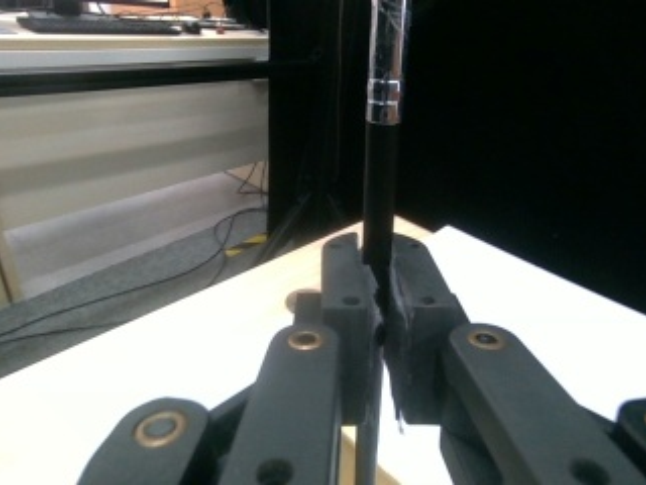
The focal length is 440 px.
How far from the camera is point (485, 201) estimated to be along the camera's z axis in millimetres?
1042

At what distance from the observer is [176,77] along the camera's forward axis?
37.73 inches

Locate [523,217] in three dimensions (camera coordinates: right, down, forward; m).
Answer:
(0.456, -0.057, 0.985)

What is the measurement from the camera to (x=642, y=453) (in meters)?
0.05

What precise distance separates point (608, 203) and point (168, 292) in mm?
1245

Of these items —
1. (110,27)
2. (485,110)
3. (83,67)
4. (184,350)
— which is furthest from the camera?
(110,27)

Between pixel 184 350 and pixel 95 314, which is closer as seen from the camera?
pixel 184 350

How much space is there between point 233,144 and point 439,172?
881 mm

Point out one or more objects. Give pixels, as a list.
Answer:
- pen (382, 170)

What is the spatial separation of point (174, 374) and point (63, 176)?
1.13m

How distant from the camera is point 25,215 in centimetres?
121.3

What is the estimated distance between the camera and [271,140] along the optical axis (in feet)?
4.26

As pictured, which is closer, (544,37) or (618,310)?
(618,310)

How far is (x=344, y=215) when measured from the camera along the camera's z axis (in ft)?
5.04

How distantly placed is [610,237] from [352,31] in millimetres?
858

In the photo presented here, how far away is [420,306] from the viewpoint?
76 mm

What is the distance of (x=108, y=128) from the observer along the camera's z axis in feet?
4.22

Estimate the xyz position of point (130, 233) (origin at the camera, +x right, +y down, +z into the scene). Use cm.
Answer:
(-72.2, -3.4, 164.8)
